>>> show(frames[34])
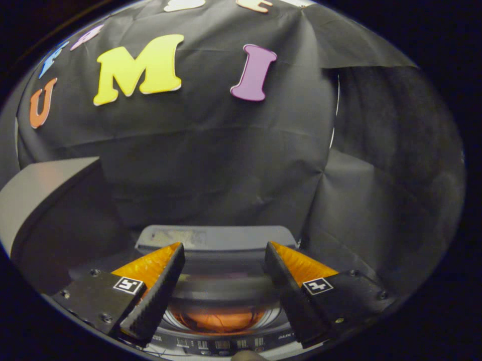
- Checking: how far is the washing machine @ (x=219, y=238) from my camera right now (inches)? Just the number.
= 11.7
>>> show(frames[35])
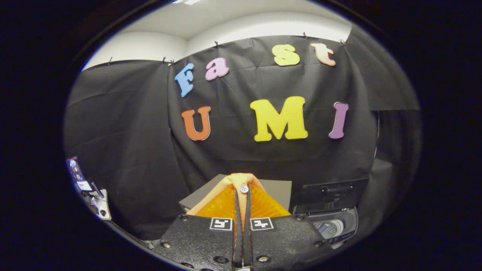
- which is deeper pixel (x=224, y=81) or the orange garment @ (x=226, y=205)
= pixel (x=224, y=81)
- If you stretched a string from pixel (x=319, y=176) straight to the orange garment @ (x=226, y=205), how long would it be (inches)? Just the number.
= 36.9
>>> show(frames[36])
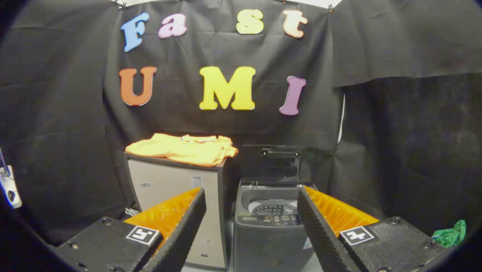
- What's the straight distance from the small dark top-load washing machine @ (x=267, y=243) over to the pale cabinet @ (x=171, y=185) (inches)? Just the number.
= 18.7
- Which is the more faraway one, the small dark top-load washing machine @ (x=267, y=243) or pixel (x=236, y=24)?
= pixel (x=236, y=24)
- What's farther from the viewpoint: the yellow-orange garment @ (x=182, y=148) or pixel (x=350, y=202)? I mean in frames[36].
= pixel (x=350, y=202)
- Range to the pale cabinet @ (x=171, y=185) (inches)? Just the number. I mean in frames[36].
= 23.4
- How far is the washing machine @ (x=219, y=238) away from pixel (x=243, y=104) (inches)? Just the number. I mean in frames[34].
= 20.9
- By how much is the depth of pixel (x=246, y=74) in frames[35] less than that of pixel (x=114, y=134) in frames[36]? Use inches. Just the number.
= 14.9
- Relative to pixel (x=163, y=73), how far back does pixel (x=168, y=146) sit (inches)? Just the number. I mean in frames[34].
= 6.8
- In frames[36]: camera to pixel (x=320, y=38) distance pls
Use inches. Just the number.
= 39.3
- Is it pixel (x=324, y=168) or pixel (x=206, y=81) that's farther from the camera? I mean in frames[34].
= pixel (x=324, y=168)
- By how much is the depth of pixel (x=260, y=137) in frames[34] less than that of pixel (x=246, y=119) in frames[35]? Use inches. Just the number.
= 6.7
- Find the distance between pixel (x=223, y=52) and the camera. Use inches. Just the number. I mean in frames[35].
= 28.9
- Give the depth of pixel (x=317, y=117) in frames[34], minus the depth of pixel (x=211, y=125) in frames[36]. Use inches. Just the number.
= -24.6
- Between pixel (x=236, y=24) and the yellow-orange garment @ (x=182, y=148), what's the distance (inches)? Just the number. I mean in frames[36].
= 38.7
